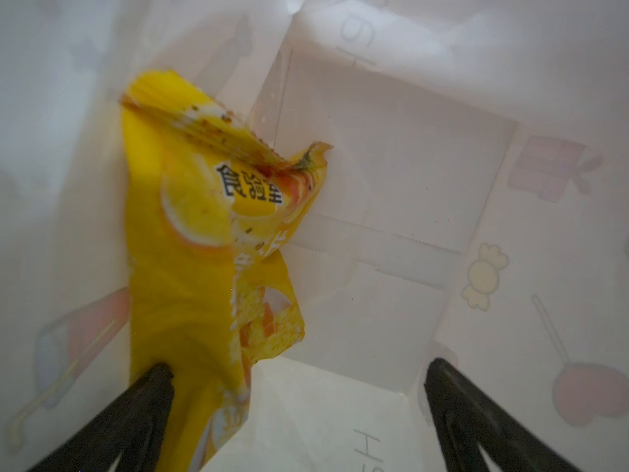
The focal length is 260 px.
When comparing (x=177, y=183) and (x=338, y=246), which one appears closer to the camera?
(x=177, y=183)

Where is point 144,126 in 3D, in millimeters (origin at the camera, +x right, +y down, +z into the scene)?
(-47, -28, 69)

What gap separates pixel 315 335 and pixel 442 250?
0.11m

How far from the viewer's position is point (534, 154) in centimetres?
16.8

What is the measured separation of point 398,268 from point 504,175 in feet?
0.28

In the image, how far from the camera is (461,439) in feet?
0.28

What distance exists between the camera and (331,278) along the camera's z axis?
19.9 centimetres

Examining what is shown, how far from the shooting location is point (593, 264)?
0.598 ft

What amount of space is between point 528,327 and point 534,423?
7.8cm

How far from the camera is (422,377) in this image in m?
0.22

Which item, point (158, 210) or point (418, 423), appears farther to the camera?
point (418, 423)

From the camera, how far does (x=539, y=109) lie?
16.1 centimetres

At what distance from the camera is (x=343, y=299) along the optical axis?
0.20 m

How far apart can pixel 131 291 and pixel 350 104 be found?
5.90 inches

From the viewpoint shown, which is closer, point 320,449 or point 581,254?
point 581,254

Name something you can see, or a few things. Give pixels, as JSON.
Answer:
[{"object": "yellow packet", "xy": [194, 253]}]

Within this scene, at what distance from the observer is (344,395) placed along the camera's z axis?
227 millimetres

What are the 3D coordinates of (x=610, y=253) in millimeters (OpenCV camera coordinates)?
(187, 10, 180)
